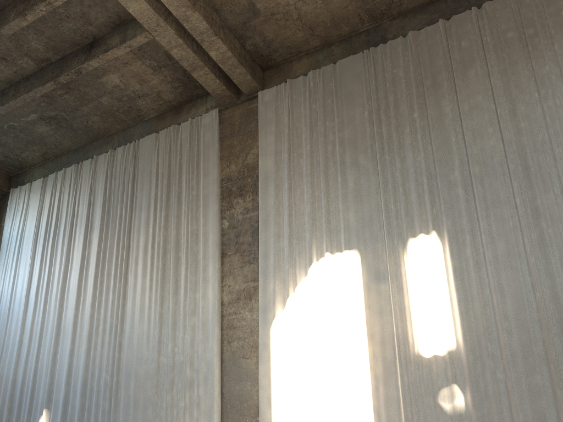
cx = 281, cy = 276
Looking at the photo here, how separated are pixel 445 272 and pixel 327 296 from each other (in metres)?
2.03

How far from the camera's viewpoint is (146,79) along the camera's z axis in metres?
11.4

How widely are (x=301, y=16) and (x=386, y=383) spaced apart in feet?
24.4

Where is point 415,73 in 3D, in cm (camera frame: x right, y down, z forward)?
(254, -384, 915)

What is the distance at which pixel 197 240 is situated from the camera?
10601 mm

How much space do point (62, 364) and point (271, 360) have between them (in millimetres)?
5707

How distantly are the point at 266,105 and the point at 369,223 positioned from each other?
13.0 feet

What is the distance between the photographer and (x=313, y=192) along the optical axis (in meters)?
9.48

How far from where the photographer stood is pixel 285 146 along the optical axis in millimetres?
10086

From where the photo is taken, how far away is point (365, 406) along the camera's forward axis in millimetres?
7820

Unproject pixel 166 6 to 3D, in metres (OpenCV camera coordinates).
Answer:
(-2.11, -4.96, 8.90)

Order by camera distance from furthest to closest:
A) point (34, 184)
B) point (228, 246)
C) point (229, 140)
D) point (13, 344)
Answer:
point (34, 184) > point (13, 344) > point (229, 140) > point (228, 246)

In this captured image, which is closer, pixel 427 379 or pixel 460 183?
pixel 427 379

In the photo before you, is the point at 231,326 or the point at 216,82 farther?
the point at 216,82

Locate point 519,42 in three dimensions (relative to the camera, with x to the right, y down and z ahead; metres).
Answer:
(4.10, -4.03, 8.33)

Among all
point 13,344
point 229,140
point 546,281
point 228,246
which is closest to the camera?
point 546,281

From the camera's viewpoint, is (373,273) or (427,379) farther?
(373,273)

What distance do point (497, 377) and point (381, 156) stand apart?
4355mm

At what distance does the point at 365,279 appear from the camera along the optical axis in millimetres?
8434

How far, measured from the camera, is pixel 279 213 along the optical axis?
975cm

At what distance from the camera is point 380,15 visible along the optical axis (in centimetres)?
984

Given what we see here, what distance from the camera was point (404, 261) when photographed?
27.0 feet

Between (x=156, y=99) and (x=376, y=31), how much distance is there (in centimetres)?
551
